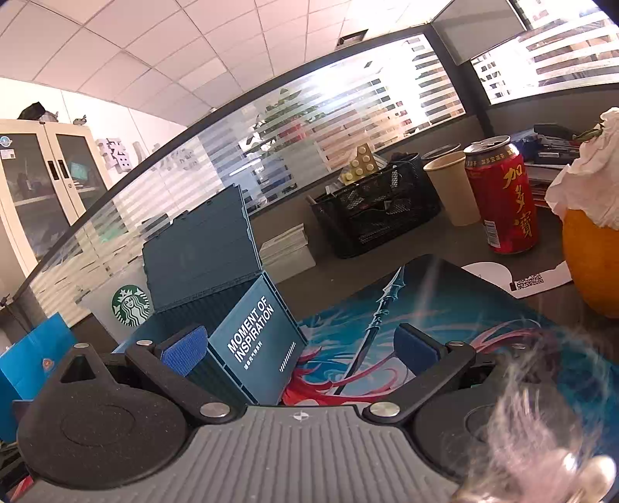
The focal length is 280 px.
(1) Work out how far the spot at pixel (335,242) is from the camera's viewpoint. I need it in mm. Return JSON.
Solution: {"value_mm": 505}
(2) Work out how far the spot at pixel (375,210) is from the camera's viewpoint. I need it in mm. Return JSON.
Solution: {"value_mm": 472}
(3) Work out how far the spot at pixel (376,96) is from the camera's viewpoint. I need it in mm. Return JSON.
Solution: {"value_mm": 507}
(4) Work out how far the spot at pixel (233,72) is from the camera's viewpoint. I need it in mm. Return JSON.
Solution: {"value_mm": 3382}
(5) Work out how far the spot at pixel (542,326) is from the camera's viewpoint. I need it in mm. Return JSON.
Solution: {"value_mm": 154}
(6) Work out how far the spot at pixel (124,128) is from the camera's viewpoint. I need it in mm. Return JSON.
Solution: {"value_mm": 2508}
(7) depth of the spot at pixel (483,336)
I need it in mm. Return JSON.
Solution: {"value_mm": 187}
